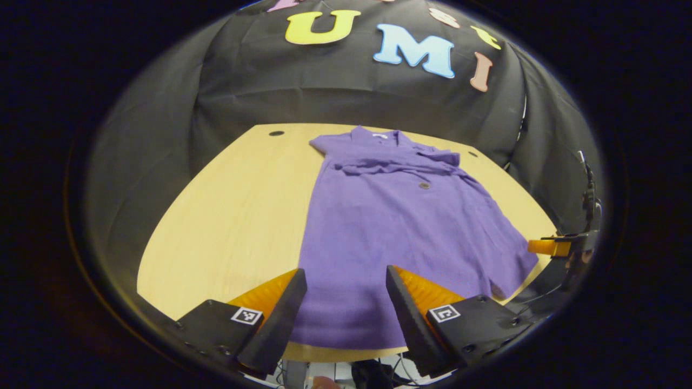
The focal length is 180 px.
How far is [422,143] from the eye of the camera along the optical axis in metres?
0.624

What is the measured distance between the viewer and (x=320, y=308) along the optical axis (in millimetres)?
153

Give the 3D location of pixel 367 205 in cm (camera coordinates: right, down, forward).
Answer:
(3.9, 1.2, 29.6)

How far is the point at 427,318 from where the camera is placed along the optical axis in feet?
0.222

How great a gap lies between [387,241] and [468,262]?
0.473 ft

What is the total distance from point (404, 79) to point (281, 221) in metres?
0.767

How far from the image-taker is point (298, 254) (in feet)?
0.687

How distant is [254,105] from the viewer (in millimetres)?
615

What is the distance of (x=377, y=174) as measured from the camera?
0.372 meters

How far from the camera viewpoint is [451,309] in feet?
0.212

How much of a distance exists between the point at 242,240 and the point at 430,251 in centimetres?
27.8

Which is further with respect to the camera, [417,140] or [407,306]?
[417,140]

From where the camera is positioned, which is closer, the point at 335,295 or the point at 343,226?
the point at 335,295

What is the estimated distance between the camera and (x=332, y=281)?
184 millimetres

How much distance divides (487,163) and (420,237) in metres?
0.697

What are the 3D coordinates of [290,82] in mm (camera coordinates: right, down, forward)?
(-236, -567, 558)

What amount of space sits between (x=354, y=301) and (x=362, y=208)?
0.553ft

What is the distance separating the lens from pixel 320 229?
0.807 feet

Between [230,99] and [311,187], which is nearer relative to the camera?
[311,187]

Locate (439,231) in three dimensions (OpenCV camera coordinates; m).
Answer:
(0.158, 0.062, 0.258)

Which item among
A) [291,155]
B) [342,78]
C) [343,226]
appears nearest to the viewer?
[343,226]

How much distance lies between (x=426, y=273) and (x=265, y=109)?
34.54 inches

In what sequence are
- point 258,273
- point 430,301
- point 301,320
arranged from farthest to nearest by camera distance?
point 258,273 > point 301,320 > point 430,301
